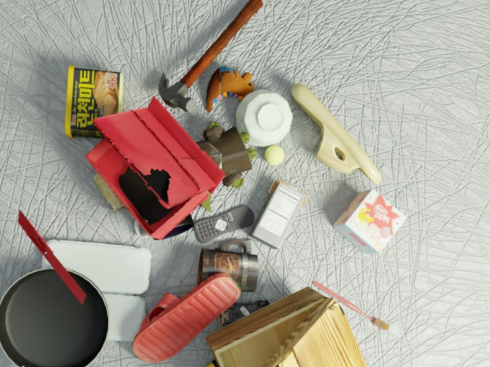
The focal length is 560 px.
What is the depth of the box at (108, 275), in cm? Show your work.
Edge pixels: (54, 253), (151, 254)
Actual size: about 18.6 cm
Apparent size = sqrt((151 - 54)^2 + (254 - 253)^2) = 97 px
Distance from the camera = focal length * actual size / apparent size = 560 * 18.6 / 97 = 107.4 cm
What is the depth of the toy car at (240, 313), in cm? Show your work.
Edge pixels: (218, 324), (267, 300)
Actual size: about 10.7 cm
Apparent size = sqrt((267 - 218)^2 + (324 - 300)^2) = 55 px
Distance from the camera = focal length * actual size / apparent size = 560 * 10.7 / 55 = 108.9 cm
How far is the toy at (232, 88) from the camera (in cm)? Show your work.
Edge pixels: (207, 89), (254, 89)
Actual size: about 9.4 cm
Apparent size = 254 - 207 = 47 px
Distance from the camera = focal length * actual size / apparent size = 560 * 9.4 / 47 = 112.0 cm
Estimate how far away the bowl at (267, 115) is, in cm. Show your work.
Edge pixels: (264, 89), (264, 147)
Actual size: about 11.5 cm
Apparent size = 147 - 89 = 58 px
Distance from the camera = focal length * actual size / apparent size = 560 * 11.5 / 58 = 111.0 cm
